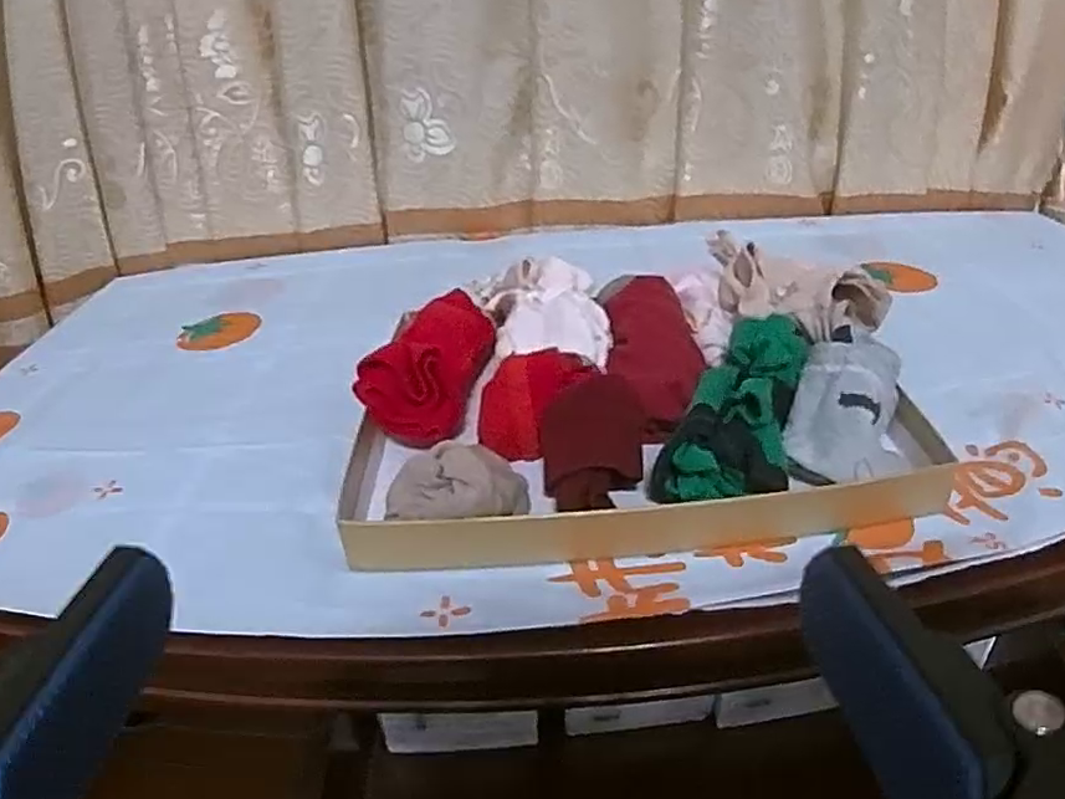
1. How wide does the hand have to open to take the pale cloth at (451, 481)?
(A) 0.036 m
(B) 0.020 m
A
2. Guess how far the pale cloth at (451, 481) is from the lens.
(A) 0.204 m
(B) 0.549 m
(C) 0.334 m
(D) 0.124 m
C
